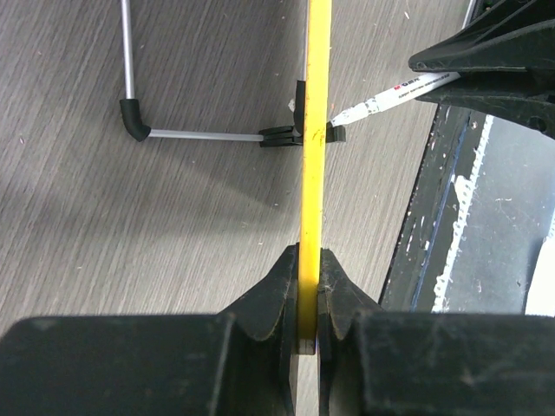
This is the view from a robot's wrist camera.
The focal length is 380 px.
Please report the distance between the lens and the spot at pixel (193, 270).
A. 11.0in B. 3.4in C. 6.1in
A. 11.0in
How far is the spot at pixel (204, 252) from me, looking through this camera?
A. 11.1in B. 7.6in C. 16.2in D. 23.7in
A. 11.1in
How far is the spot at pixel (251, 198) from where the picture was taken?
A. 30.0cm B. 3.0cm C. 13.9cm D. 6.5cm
A. 30.0cm
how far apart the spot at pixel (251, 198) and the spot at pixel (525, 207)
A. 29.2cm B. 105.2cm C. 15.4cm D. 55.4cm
D. 55.4cm
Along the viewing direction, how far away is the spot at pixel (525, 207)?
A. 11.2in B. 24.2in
B. 24.2in
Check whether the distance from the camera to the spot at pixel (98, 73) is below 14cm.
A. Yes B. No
B. No
